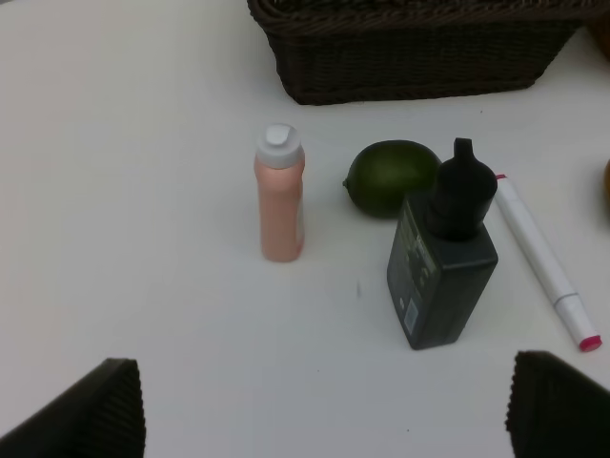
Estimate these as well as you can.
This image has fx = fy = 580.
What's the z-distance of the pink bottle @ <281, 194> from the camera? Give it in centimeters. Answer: 37.1 cm, roughly.
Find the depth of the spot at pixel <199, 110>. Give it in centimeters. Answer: 53.9 cm, roughly.
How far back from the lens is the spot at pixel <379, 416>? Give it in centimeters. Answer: The depth is 36.7 cm.
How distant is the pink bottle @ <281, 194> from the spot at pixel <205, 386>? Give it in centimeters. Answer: ~13.4 cm
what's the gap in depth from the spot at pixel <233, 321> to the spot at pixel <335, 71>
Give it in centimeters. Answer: Around 9.7 cm, I think.
